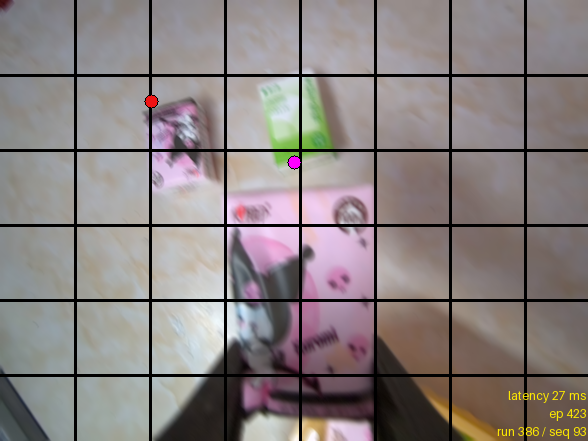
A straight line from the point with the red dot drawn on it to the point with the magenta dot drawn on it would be 180 mm long.
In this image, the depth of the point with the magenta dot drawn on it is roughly 211 mm.
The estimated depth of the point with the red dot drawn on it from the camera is 270 mm.
